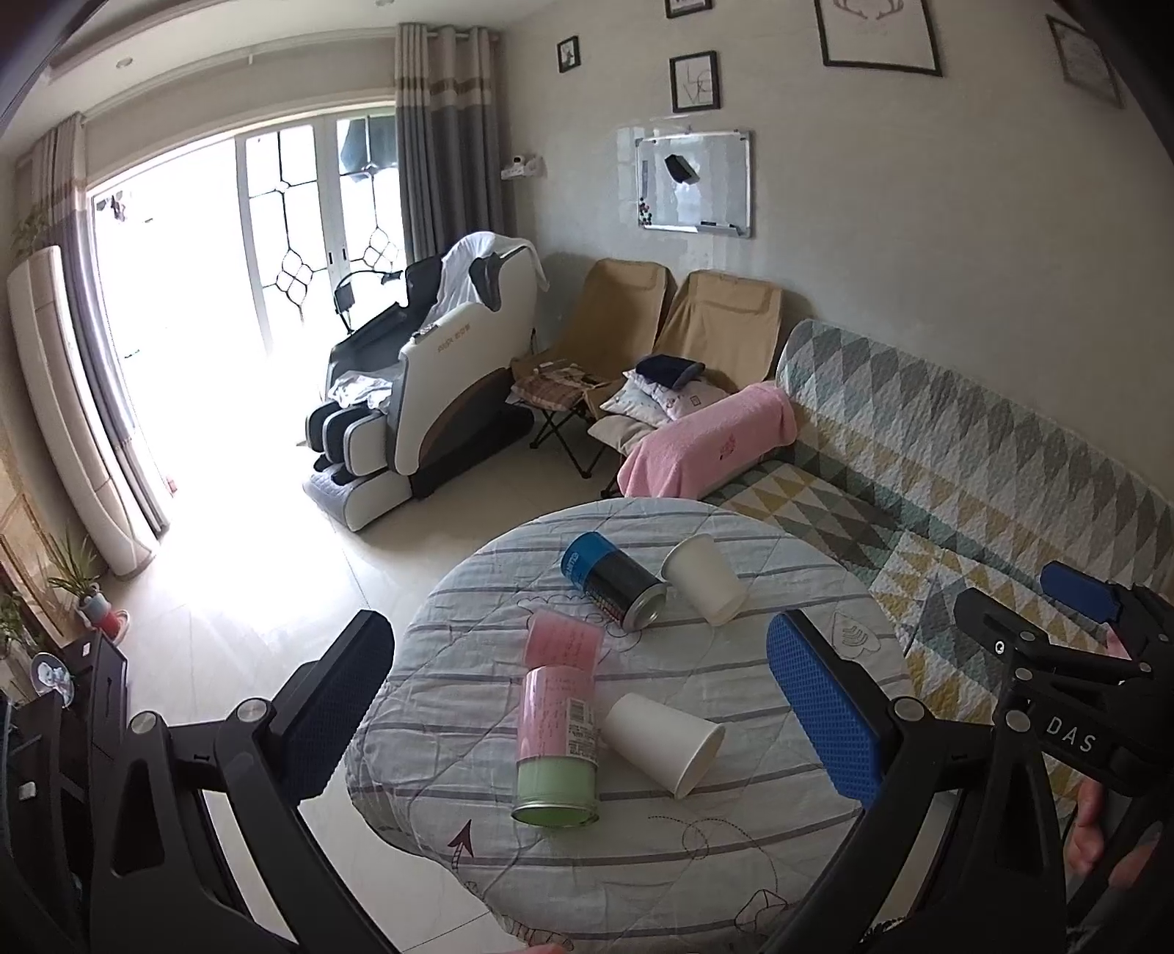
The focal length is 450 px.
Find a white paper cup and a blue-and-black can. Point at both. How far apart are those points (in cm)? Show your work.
White paper cup: pixel (674, 746), depth ~ 29.7 cm
Blue-and-black can: pixel (609, 577), depth ~ 46.6 cm
Offset across the image ~ 10.9 cm
Depth offset = 46.6 - 29.7 = 16.9 cm
Total distance = sqrt(offset across the image**2 + depth offset**2) = sqrt(10.9**2 + 16.9**2) = 20.1 cm
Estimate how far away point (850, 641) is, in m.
0.419
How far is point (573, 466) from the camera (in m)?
2.136
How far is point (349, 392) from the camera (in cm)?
185.7
